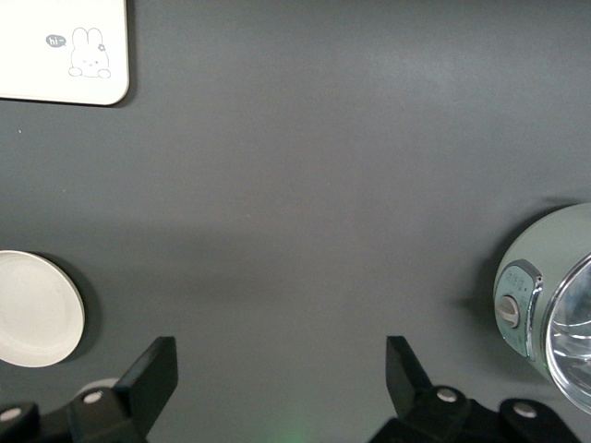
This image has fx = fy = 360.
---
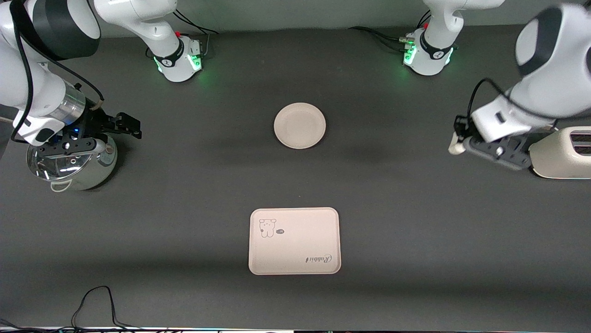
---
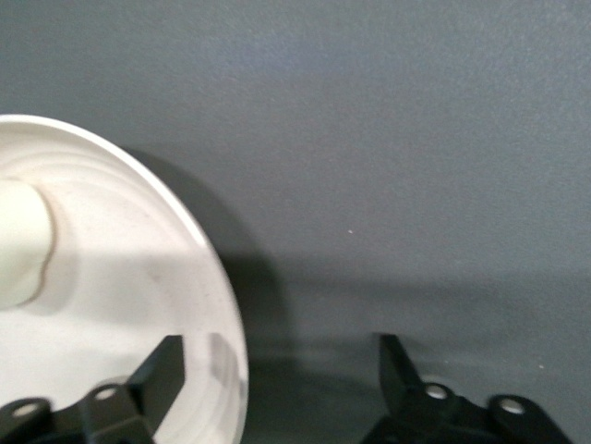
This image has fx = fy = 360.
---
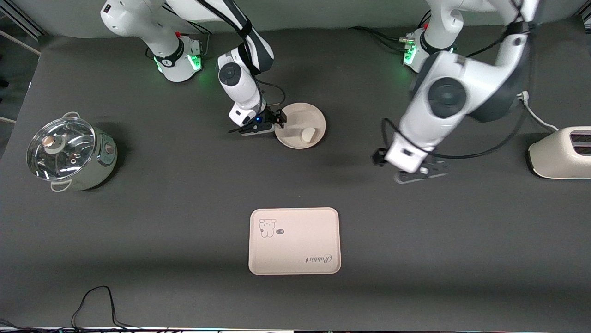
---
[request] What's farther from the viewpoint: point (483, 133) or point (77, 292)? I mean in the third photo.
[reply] point (77, 292)
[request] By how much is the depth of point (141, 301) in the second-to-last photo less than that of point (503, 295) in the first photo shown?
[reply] 28.6 cm
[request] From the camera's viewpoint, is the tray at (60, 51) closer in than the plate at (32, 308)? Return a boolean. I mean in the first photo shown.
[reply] true
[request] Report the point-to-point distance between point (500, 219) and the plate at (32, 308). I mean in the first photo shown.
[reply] roughly 73.6 cm
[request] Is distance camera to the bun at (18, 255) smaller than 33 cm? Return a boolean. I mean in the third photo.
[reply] true
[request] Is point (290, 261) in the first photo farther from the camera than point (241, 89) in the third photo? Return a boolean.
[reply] true
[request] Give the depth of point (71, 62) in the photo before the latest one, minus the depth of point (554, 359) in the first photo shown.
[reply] -23.9 cm
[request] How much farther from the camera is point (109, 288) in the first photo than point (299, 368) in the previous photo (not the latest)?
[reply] 39.8 cm
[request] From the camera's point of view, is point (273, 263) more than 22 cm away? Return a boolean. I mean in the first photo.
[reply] true
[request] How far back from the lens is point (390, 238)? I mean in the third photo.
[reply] roughly 15.0 cm
